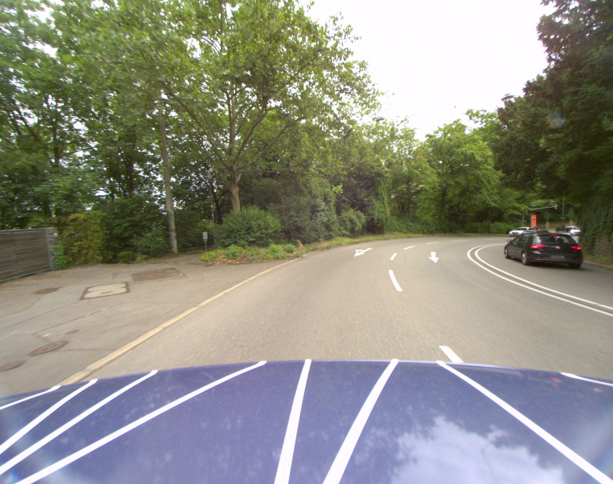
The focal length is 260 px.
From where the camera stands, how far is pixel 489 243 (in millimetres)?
24444

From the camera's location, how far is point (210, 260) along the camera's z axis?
37.2 ft

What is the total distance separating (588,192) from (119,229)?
2482cm

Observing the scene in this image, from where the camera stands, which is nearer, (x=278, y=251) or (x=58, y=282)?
(x=58, y=282)

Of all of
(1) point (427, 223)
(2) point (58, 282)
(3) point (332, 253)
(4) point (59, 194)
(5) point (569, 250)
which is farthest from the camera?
(1) point (427, 223)

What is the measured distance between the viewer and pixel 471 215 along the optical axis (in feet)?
150

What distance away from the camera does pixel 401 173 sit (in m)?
28.9

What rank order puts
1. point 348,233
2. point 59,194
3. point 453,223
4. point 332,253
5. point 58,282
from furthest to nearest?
point 453,223 → point 348,233 → point 332,253 → point 59,194 → point 58,282

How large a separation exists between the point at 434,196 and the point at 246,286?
3809cm

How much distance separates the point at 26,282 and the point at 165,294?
243 inches

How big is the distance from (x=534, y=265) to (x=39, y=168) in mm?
20999

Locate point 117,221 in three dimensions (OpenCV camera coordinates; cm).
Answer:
(-902, -102, 1234)

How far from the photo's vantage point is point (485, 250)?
18200 millimetres

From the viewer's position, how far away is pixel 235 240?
13183 mm

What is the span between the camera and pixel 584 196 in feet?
50.4

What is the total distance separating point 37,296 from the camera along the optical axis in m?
7.00

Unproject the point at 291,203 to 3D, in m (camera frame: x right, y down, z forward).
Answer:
(-0.82, -2.30, 15.09)

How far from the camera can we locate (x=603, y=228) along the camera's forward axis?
1193 cm

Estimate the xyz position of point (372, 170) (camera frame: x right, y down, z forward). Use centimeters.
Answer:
(635, -686, 2432)

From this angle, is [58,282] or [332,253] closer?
[58,282]

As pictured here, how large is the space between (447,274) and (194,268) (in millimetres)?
9788

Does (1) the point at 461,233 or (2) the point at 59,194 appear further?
(1) the point at 461,233

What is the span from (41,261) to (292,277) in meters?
9.36
